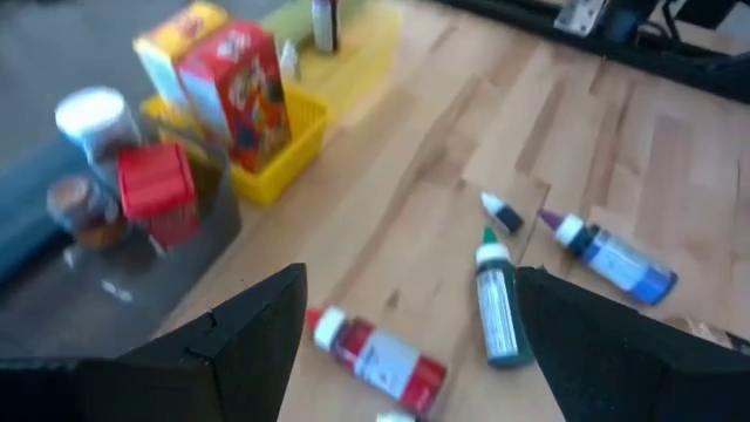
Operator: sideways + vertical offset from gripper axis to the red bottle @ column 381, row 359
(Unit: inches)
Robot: 0.3 inches left and 5.0 inches down
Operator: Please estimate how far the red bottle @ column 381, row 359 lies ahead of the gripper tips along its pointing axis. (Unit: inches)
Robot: 4.4 inches
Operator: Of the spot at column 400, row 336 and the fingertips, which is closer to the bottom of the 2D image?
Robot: the spot at column 400, row 336
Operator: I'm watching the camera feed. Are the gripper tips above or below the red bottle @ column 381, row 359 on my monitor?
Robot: above
